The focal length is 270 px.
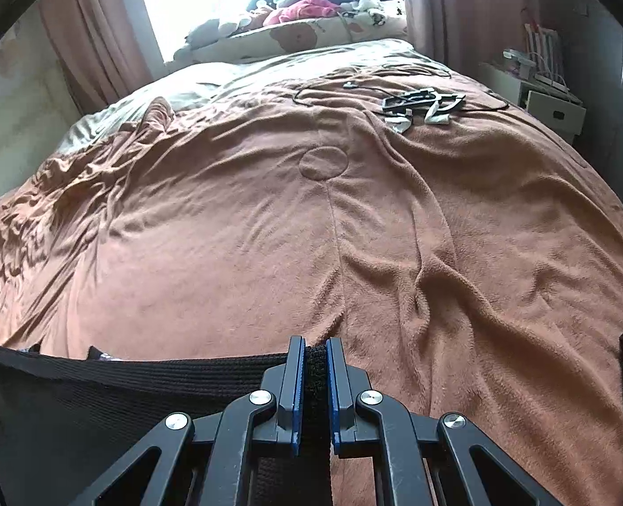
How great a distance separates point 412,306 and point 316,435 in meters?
0.129

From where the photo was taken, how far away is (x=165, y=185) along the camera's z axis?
0.380 meters

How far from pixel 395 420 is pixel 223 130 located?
43.2cm

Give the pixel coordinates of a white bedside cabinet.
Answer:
[549, 104]

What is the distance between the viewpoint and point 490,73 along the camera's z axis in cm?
86.4

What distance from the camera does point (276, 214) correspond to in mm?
291

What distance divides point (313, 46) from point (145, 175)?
1.081 m

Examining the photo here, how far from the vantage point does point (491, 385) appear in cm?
14.3

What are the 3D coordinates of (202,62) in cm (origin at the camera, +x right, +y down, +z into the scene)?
(-51.3, -92.3, 103.9)

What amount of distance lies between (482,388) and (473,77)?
54.75 inches

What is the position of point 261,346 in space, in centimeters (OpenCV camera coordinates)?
(-4.0, 7.3, 21.0)

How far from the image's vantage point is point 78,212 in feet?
1.386

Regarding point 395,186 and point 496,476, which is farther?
point 395,186

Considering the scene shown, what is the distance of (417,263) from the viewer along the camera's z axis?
225 mm

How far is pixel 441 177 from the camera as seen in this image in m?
0.279

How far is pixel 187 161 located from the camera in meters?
0.384

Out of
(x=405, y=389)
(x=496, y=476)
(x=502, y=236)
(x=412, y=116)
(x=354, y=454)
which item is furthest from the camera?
(x=412, y=116)

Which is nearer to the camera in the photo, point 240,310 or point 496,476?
point 496,476
